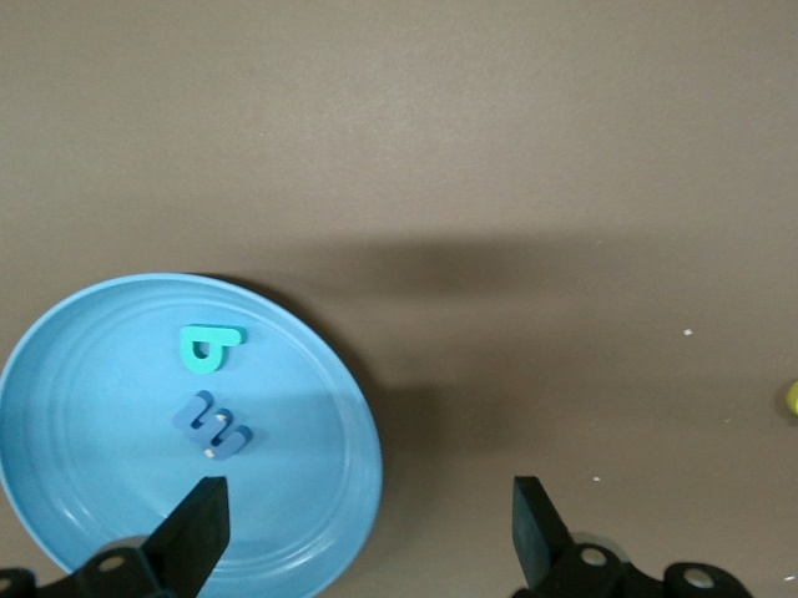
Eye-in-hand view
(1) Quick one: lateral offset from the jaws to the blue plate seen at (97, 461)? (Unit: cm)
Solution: Left 15.7 cm
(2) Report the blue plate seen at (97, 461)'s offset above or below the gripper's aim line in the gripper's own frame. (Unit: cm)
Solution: Down 3.2 cm
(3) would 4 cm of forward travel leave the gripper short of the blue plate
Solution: Yes
